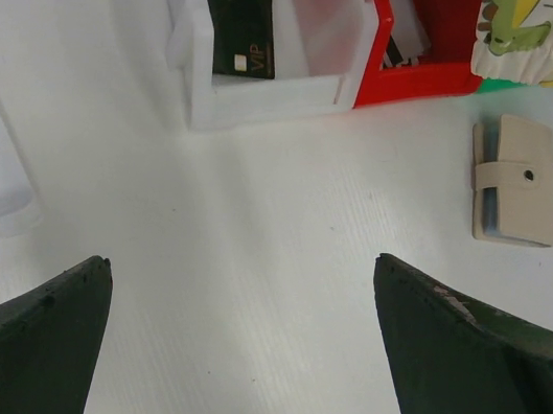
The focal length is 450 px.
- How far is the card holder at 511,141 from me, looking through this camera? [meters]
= 0.378
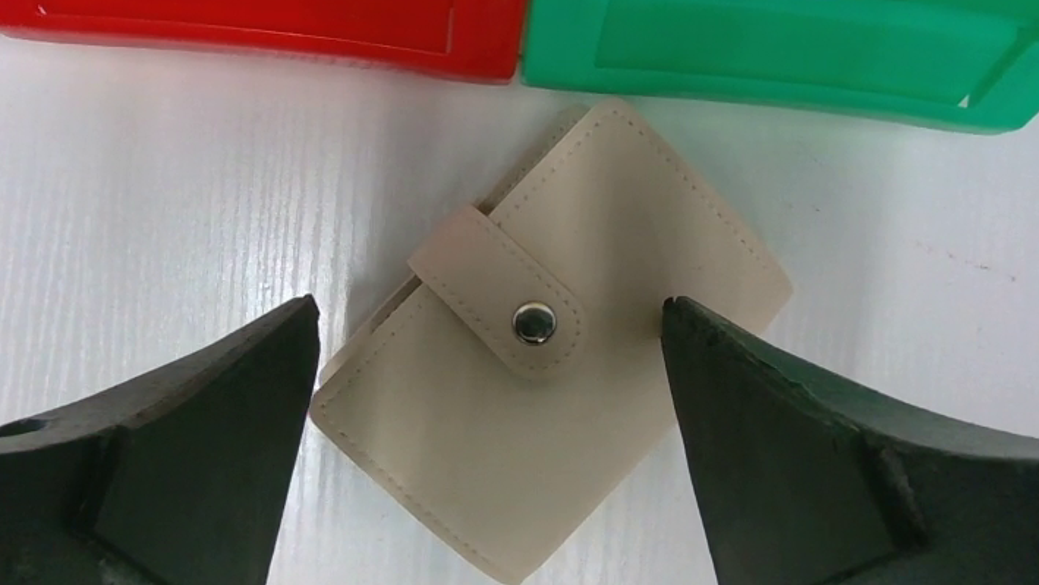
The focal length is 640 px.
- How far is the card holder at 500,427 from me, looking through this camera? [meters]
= 0.154
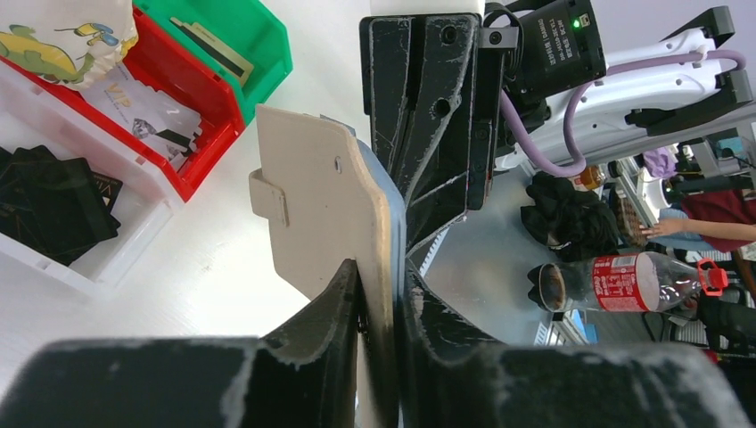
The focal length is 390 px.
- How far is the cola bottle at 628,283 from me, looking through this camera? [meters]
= 0.672
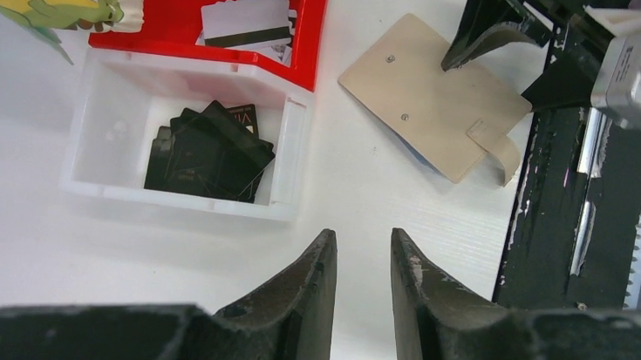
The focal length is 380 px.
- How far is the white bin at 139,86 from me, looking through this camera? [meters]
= 0.353
